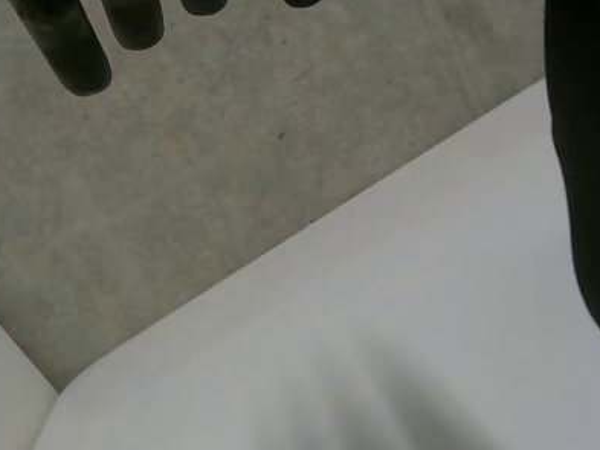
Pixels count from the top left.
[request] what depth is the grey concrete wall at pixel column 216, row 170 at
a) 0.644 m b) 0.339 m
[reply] a) 0.644 m
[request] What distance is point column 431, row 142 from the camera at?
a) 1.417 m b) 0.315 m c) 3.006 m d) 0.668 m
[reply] d) 0.668 m
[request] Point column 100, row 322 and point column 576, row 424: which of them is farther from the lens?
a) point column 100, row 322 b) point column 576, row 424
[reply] a) point column 100, row 322
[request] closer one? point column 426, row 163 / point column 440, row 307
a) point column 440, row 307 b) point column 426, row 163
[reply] a) point column 440, row 307
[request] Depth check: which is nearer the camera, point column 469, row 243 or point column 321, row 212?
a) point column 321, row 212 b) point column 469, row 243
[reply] b) point column 469, row 243
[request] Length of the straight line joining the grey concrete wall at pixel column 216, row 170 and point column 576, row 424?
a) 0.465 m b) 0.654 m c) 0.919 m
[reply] a) 0.465 m
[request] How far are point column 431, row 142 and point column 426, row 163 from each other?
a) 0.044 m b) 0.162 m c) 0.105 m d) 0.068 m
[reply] a) 0.044 m
